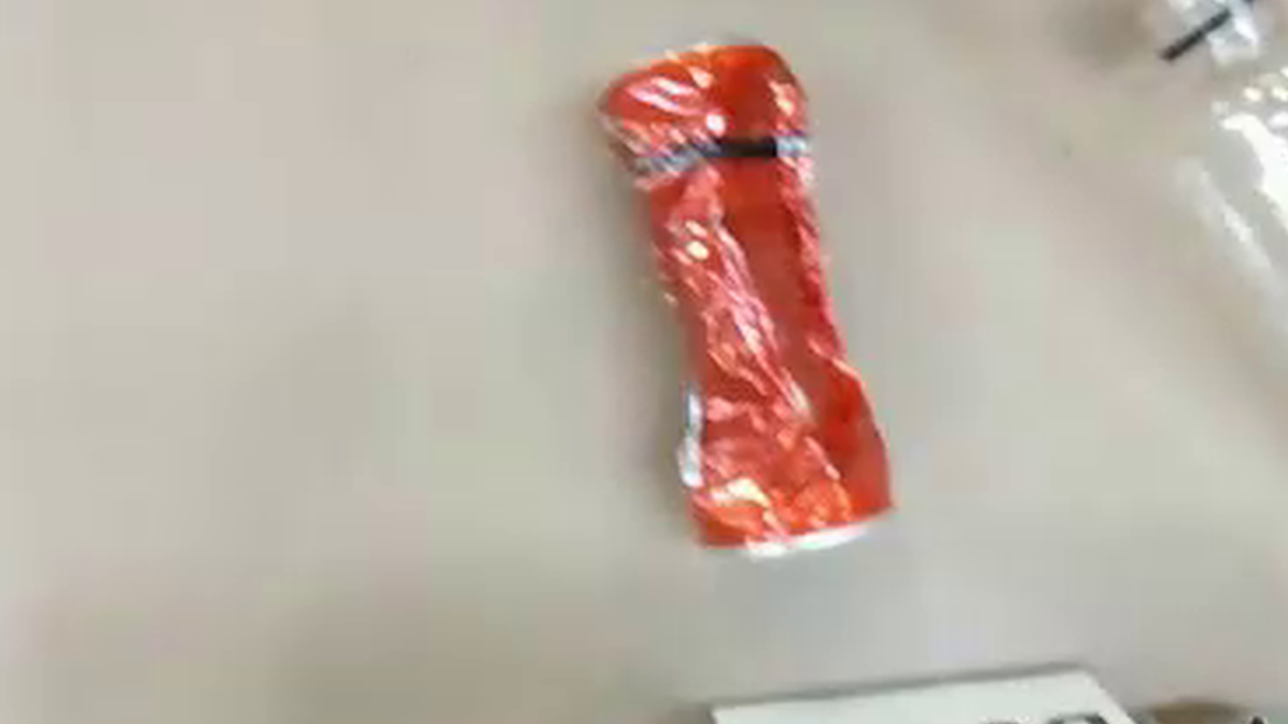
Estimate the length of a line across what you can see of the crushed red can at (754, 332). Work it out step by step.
True size ≈ 12.3 cm
Edge pixels: (689, 49), (803, 546)
Size in pixels = √((803 - 689)² + (546 - 49)²) = 510 px
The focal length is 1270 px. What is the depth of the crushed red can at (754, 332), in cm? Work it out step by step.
Depth = focal length × true size / size in pixels = 1270 × 12.3 / 510 = 30.6 cm
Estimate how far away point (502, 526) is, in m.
0.34
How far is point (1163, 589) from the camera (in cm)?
36.2
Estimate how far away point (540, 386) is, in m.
0.34
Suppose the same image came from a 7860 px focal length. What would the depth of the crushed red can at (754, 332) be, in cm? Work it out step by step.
Depth = focal length × true size / size in pixels = 7860 × 12.3 / 510 = 189.6 cm
